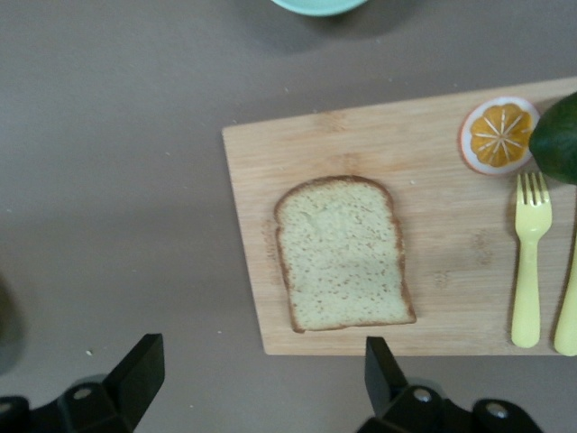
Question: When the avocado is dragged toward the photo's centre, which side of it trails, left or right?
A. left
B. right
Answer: B.

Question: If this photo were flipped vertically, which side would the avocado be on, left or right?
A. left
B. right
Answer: B.

